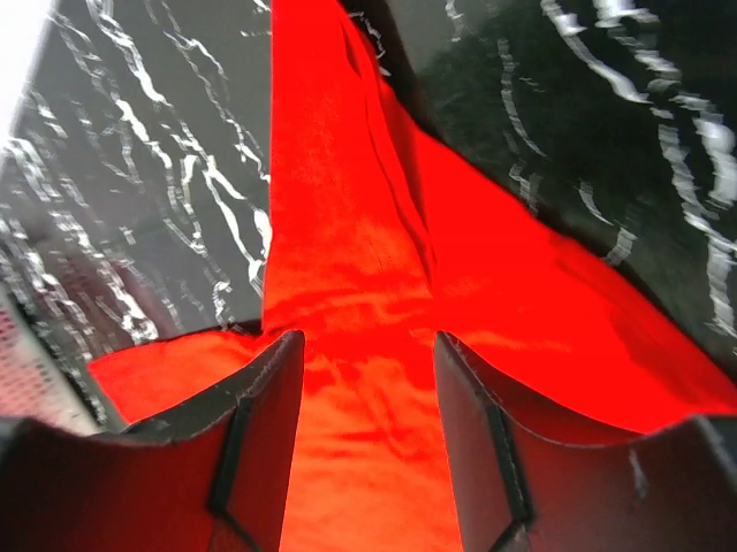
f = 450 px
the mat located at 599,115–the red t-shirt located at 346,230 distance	0.120 m
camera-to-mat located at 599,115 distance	0.147 m
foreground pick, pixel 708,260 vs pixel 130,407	pixel 708,260
